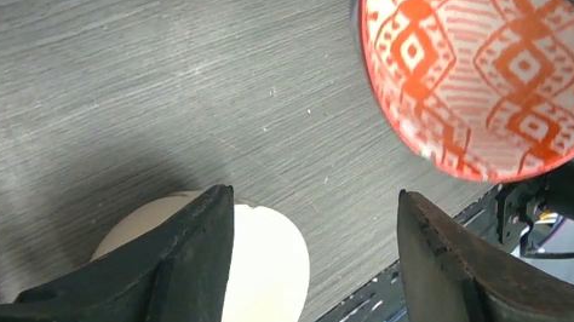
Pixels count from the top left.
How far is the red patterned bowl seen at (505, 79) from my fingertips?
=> ~88 mm.
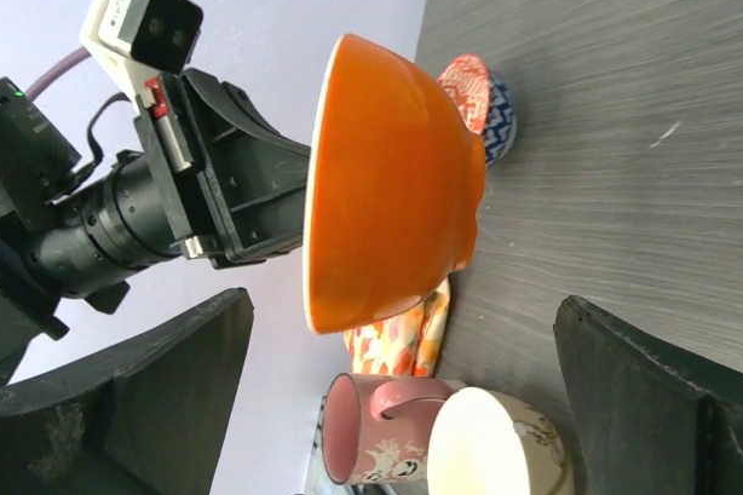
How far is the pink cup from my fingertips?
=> ~251 mm.
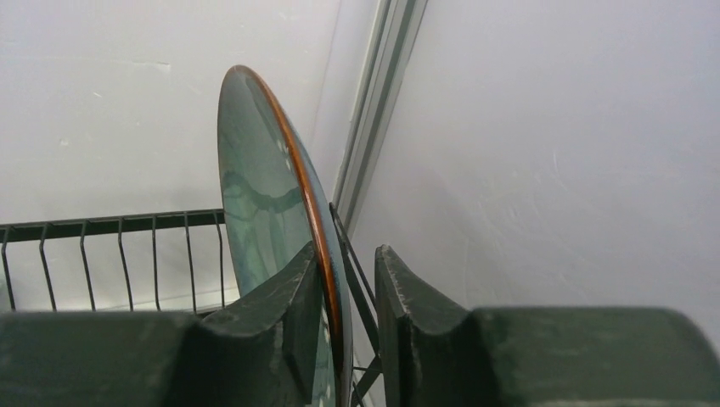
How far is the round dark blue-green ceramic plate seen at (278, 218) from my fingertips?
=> ~77 mm.
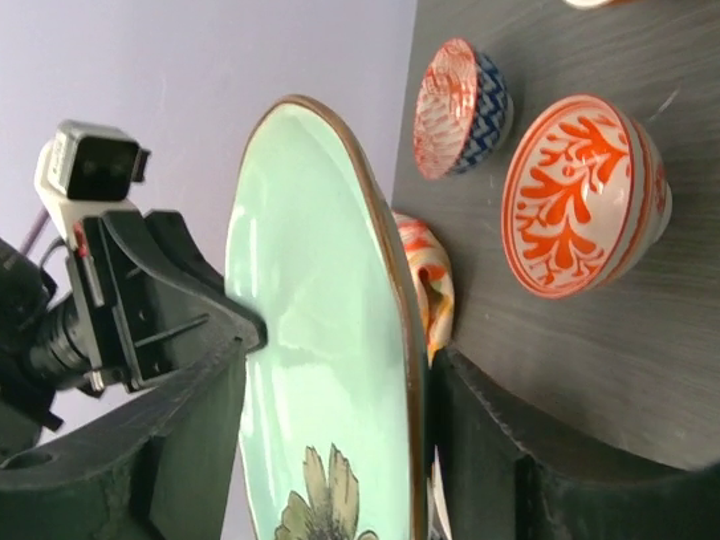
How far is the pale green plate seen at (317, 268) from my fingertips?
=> ~72 mm.
